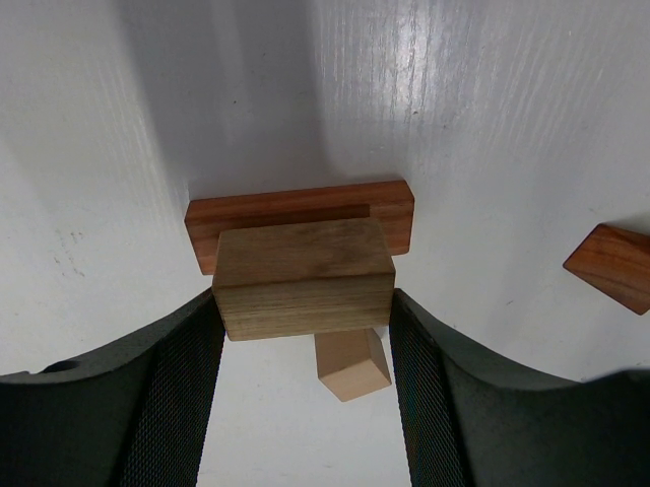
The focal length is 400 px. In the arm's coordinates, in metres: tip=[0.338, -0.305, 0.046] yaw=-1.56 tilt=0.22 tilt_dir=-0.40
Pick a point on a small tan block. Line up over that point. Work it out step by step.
Small tan block: at (303, 278)
Where the gripper would land: (307, 293)
Gap right in the image ≈ -0.002 m
Gap up in the image ≈ 0.021 m
Image right, in the arm's axes = (cos(yaw), sin(yaw)) = (cos(-1.56), sin(-1.56)) = (0.011, -1.000)
Image up, in the arm's axes = (-sin(yaw), cos(yaw)) = (1.000, 0.011)
Move = gap right * image right + gap up * image up = -0.002 * (0.011, -1.000) + 0.021 * (1.000, 0.011) = (0.021, 0.002) m
Goal = tip + move = (0.338, -0.305) + (0.021, 0.002) = (0.359, -0.303) m
Distance to move = sqrt(0.021^2 + 0.002^2) = 0.021 m
Lined up before moving (within 0.02 m)? 0.021 >= 0.02, so no
